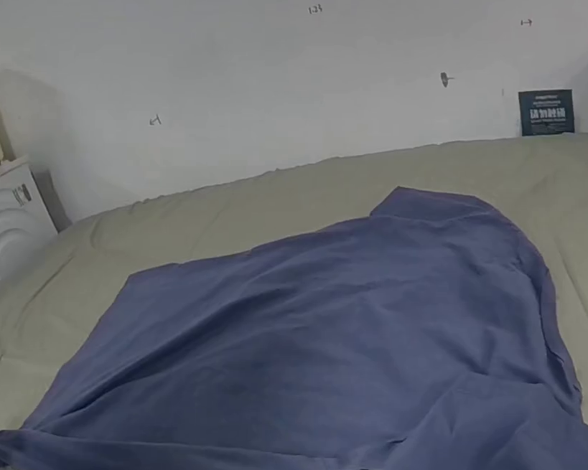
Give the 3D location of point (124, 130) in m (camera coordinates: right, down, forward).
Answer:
(-0.653, -0.412, 1.481)

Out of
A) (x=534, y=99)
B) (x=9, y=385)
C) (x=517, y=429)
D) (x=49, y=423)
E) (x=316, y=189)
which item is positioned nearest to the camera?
(x=517, y=429)

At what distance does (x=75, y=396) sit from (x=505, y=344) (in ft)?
1.622

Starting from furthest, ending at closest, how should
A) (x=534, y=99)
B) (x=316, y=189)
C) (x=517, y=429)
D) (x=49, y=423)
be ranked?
(x=534, y=99) → (x=316, y=189) → (x=49, y=423) → (x=517, y=429)

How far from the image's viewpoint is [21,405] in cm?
48.0

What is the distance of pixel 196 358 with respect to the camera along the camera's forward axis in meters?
0.446

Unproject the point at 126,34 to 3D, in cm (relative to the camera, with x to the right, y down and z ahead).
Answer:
(-61.8, -73.3, 131.5)

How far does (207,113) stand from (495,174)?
98.3 cm

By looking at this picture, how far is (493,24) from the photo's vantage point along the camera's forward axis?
1.028 meters

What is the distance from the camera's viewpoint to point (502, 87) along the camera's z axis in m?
1.096

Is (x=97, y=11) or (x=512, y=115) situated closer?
(x=512, y=115)

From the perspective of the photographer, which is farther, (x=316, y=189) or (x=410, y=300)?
(x=316, y=189)

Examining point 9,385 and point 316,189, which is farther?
point 316,189

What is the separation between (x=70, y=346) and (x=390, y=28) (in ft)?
3.760

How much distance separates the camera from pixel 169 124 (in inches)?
56.09

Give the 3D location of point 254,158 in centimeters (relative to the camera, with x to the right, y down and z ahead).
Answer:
(-13.8, -26.5, 139.8)

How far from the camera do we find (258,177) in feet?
4.090

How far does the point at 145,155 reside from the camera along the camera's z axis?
4.921 ft

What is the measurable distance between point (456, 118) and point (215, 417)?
1137 millimetres

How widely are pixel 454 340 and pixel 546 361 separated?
0.092 m

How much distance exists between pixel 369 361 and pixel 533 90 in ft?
3.674

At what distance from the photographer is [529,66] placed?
1.043 metres

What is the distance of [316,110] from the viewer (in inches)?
50.34
